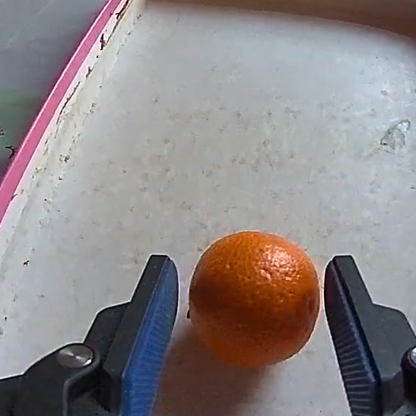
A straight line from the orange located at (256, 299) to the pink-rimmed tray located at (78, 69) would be 130 mm long.
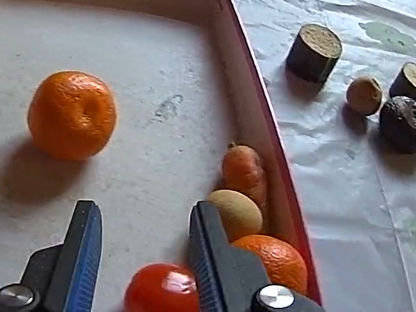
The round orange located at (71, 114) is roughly 39 mm across.
